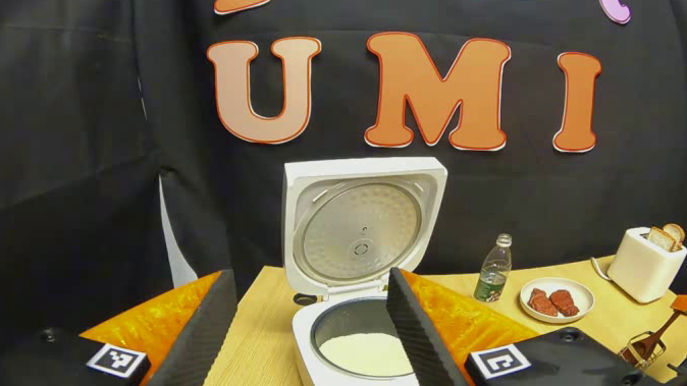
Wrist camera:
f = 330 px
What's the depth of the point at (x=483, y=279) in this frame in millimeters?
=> 636mm
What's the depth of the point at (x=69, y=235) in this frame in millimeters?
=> 541mm
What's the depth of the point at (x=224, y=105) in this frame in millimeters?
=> 834mm
